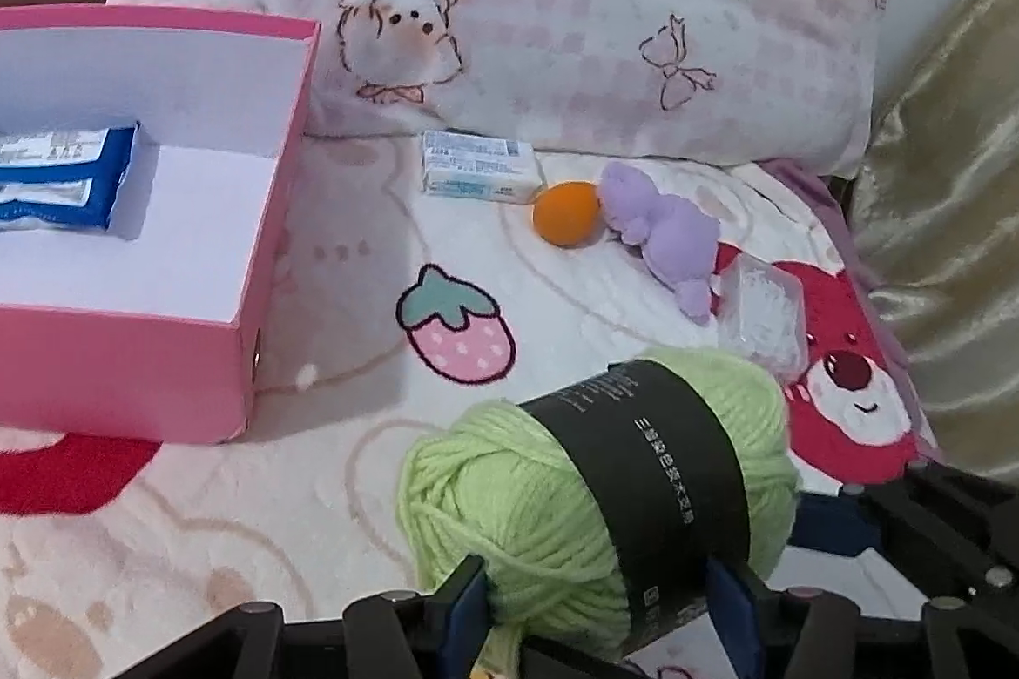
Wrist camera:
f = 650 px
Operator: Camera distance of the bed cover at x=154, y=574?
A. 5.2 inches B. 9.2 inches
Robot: B. 9.2 inches
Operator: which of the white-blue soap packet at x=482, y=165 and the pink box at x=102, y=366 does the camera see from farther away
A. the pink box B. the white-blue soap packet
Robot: B. the white-blue soap packet
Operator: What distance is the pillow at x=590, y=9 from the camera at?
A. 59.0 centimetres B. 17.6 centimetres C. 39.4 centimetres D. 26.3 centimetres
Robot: C. 39.4 centimetres
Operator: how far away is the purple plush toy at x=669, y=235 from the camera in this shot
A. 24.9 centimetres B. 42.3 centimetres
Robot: B. 42.3 centimetres
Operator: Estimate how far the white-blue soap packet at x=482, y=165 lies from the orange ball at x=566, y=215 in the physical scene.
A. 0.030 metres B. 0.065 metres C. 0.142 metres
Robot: B. 0.065 metres
